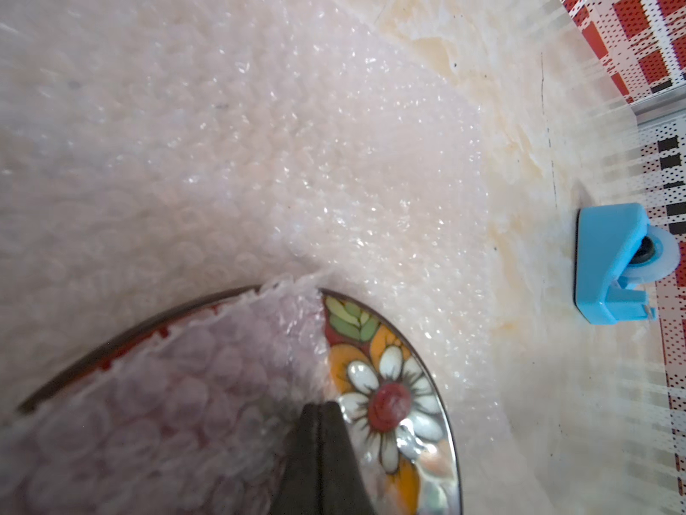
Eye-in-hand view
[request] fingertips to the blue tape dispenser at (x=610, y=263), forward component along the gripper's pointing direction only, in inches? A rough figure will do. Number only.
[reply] 6
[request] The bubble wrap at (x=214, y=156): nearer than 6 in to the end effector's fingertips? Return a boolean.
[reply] true
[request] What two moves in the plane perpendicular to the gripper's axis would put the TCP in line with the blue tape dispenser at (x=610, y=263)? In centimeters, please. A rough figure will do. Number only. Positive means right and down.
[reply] +25, +3
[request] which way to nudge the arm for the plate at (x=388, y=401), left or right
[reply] right
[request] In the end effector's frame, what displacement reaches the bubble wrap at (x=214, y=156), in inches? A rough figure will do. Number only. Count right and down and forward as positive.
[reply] -1, -3, +1
